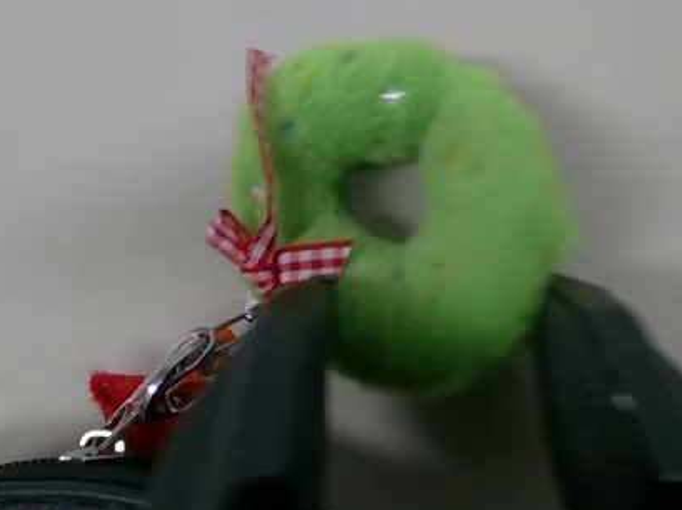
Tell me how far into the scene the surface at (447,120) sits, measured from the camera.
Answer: about 103 millimetres
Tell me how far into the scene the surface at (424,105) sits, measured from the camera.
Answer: about 107 millimetres
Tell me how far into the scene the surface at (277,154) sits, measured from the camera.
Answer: about 109 millimetres
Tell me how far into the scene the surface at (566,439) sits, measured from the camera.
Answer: about 78 millimetres
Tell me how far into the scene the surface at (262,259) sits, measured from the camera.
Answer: about 103 millimetres
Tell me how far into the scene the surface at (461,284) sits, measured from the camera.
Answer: about 86 millimetres
